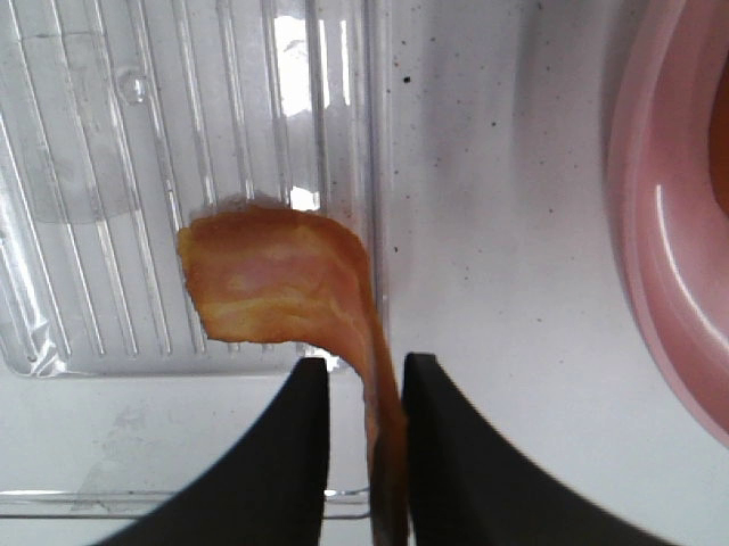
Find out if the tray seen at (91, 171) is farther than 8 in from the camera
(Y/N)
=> N.
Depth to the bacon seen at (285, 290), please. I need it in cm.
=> 16.8
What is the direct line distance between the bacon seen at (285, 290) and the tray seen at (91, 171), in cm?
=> 6.4
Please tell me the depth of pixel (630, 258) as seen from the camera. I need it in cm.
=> 14.1
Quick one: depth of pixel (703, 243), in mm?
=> 157
